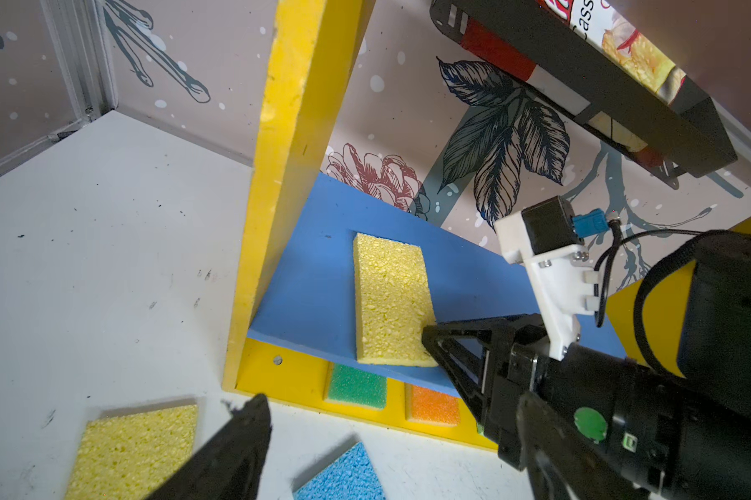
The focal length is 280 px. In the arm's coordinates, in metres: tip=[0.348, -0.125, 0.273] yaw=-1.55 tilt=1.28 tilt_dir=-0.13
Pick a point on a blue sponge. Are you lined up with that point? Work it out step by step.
Blue sponge: at (348, 480)
Going straight down, the gripper lands at: (262, 494)
Gap right in the picture ~ 0.076 m
Gap up in the picture ~ 0.011 m
Picture right, in the arm's axes = (cos(yaw), sin(yaw)) = (cos(-1.55), sin(-1.55)) = (0.021, -1.000)
Picture up, in the arm's axes = (-sin(yaw), cos(yaw)) = (1.000, 0.021)
Move = gap right * picture right + gap up * picture up = 0.076 * (0.021, -1.000) + 0.011 * (1.000, 0.021) = (0.013, -0.076) m
New position = tip + move = (0.348, -0.125) + (0.013, -0.076) = (0.361, -0.201) m
Length of the move = sqrt(0.013**2 + (-0.076)**2) = 0.077 m
Lined up (within 0.02 m)? 0.077 >= 0.02, so no
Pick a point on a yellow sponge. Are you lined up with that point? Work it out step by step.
Yellow sponge: at (392, 294)
Going straight down, the gripper lands at: (262, 494)
Gap right in the picture ~ 0.054 m
Gap up in the picture ~ 0.123 m
Picture right, in the arm's axes = (cos(yaw), sin(yaw)) = (cos(-1.55), sin(-1.55)) = (0.021, -1.000)
Picture up, in the arm's axes = (-sin(yaw), cos(yaw)) = (1.000, 0.021)
Move = gap right * picture right + gap up * picture up = 0.054 * (0.021, -1.000) + 0.123 * (1.000, 0.021) = (0.124, -0.051) m
New position = tip + move = (0.348, -0.125) + (0.124, -0.051) = (0.472, -0.176) m
Length of the move = sqrt(0.124**2 + (-0.051)**2) = 0.134 m
Lined up (within 0.02 m)? 0.134 >= 0.02, so no
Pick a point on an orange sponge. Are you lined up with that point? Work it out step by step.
Orange sponge: at (432, 407)
Going straight down, the gripper lands at: (262, 494)
Gap right in the picture ~ 0.172 m
Gap up in the picture ~ 0.080 m
Picture right, in the arm's axes = (cos(yaw), sin(yaw)) = (cos(-1.55), sin(-1.55)) = (0.021, -1.000)
Picture up, in the arm's axes = (-sin(yaw), cos(yaw)) = (1.000, 0.021)
Move = gap right * picture right + gap up * picture up = 0.172 * (0.021, -1.000) + 0.080 * (1.000, 0.021) = (0.084, -0.170) m
New position = tip + move = (0.348, -0.125) + (0.084, -0.170) = (0.432, -0.295) m
Length of the move = sqrt(0.084**2 + (-0.170)**2) = 0.190 m
Lined up (within 0.02 m)? 0.190 >= 0.02, so no
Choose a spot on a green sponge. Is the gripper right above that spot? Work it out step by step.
Green sponge: at (354, 386)
Going straight down, the gripper lands at: (262, 494)
Gap right in the picture ~ 0.068 m
Gap up in the picture ~ 0.089 m
Picture right, in the arm's axes = (cos(yaw), sin(yaw)) = (cos(-1.55), sin(-1.55)) = (0.021, -1.000)
Picture up, in the arm's axes = (-sin(yaw), cos(yaw)) = (1.000, 0.021)
Move = gap right * picture right + gap up * picture up = 0.068 * (0.021, -1.000) + 0.089 * (1.000, 0.021) = (0.090, -0.066) m
New position = tip + move = (0.348, -0.125) + (0.090, -0.066) = (0.438, -0.191) m
Length of the move = sqrt(0.090**2 + (-0.066)**2) = 0.112 m
Lined up (within 0.02 m)? 0.112 >= 0.02, so no
